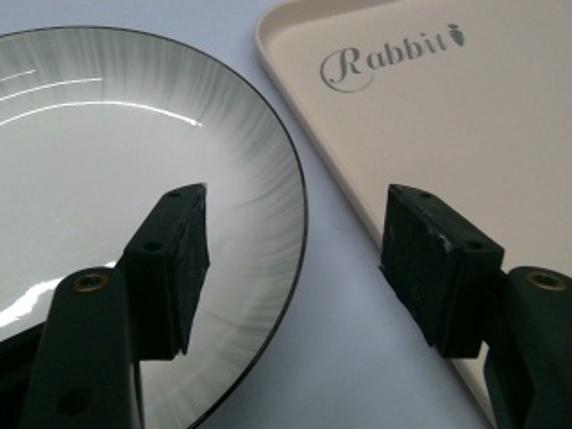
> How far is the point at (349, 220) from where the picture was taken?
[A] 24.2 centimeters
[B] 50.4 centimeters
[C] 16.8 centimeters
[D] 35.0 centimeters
C
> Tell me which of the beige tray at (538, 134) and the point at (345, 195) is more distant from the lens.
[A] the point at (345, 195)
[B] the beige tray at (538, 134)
B
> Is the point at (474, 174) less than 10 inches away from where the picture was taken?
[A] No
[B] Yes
B
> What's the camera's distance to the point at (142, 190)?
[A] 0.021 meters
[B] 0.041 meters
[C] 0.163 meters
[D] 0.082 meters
C
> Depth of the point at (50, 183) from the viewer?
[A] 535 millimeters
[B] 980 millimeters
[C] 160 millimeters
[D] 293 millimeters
C
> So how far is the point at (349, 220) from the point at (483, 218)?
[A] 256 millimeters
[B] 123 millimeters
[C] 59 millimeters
C
